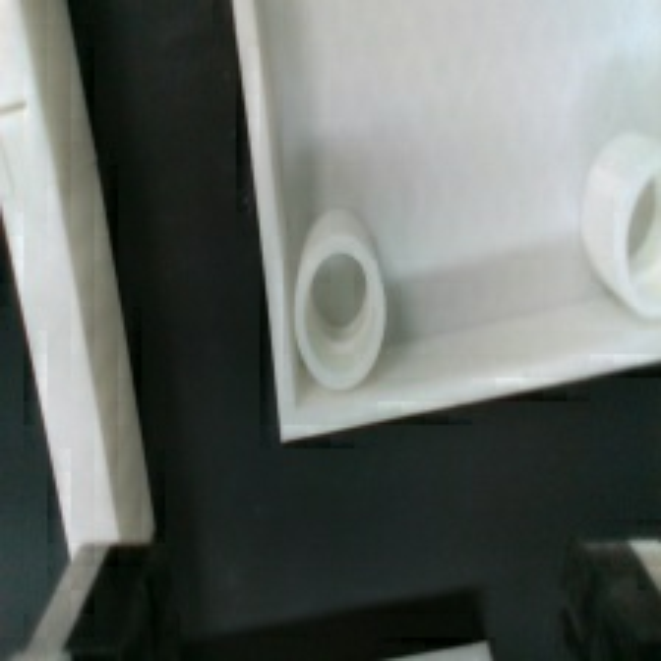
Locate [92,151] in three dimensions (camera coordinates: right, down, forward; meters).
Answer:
(-0.093, -0.038, 0.181)

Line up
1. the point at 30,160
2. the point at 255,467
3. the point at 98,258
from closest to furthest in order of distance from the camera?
the point at 30,160
the point at 98,258
the point at 255,467

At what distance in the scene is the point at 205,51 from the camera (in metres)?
0.176

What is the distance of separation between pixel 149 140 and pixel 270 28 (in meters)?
0.053

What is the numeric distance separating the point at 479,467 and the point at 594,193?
79 millimetres

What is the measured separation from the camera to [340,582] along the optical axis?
0.218 m

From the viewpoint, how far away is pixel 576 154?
18.3 centimetres

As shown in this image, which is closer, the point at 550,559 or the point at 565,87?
the point at 565,87

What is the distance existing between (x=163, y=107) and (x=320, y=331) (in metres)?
0.077

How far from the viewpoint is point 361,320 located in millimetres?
184

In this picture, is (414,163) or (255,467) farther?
(255,467)

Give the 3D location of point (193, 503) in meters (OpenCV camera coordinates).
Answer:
(-0.064, 0.045, 0.210)

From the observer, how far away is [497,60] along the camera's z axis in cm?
17.7

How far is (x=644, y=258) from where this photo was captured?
0.176 metres

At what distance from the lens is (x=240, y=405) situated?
202mm

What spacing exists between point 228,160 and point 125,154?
0.131ft

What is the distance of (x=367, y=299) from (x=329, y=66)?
52 mm

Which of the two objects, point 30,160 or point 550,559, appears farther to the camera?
point 550,559

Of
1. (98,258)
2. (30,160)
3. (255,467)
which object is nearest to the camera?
(30,160)

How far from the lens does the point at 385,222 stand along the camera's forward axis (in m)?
0.188

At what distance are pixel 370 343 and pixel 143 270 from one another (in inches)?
3.73

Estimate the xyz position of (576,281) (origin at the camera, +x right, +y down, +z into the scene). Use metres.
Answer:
(0.099, -0.010, 0.192)

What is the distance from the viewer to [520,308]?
0.638 feet
